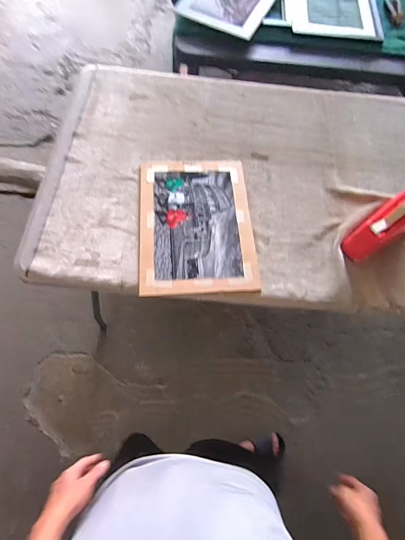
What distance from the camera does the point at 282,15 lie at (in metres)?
1.123

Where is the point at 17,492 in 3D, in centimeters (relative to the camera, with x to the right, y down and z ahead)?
(-68.5, 82.5, 122.3)

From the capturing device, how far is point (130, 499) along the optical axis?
453 mm

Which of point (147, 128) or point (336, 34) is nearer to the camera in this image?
point (147, 128)

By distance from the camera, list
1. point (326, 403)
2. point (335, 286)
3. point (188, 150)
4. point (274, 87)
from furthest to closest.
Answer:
point (326, 403), point (274, 87), point (188, 150), point (335, 286)

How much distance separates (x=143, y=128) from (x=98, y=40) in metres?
1.905

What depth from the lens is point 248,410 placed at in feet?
4.580

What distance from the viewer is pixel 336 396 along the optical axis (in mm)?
1386

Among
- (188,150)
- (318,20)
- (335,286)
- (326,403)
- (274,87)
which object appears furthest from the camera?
(326,403)

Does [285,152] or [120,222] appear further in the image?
[285,152]

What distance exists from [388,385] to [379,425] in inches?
6.62

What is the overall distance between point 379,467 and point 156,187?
55.01 inches

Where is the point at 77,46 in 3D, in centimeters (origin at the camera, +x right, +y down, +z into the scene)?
(-85.8, -154.0, 223.5)

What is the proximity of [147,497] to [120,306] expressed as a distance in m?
1.020

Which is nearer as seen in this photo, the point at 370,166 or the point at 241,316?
the point at 370,166

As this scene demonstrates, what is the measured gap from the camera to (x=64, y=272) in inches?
28.39

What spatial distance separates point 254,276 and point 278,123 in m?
0.523

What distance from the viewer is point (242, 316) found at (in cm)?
146.5

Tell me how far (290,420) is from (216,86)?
1.298 m

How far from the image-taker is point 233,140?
0.921 m

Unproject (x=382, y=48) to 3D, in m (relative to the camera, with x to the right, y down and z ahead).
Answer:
(0.618, -0.760, 1.104)

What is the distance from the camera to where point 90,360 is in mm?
1379

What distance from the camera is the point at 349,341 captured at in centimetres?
142.0
